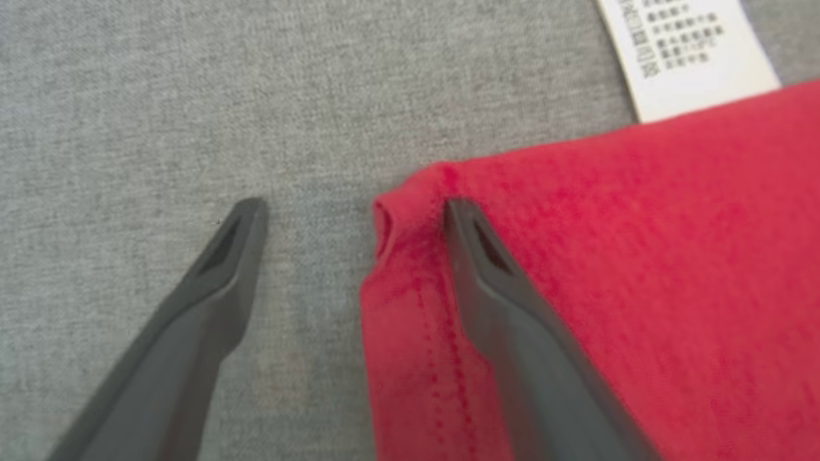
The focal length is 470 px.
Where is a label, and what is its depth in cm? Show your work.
Position in the image: (684, 30)
Endpoints: (618, 58), (745, 13)
Size in pixels = √((745 − 618)² + (58 − 13)²) = 135 px
Actual size ≈ 2.7 cm
Depth = focal length × actual size ÷ size in pixels = 470 × 2.7 ÷ 135 = 9.4 cm
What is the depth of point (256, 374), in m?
0.100
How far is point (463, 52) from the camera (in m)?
0.098
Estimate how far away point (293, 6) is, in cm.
10.4
